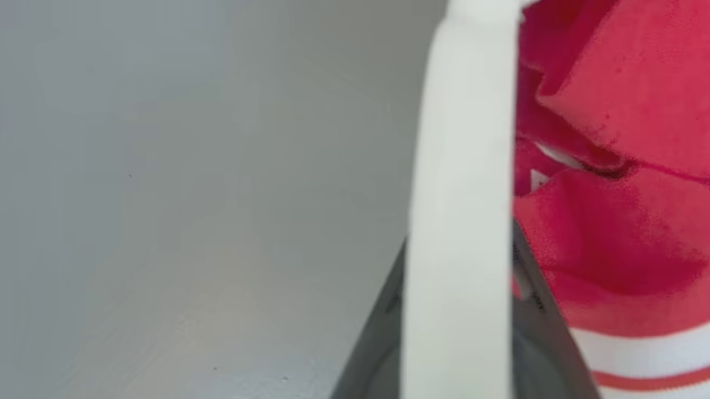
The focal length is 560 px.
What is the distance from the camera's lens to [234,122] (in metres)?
0.239

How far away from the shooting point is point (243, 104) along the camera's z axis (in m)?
0.238

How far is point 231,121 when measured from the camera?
23.9cm

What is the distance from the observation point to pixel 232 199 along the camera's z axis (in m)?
0.241
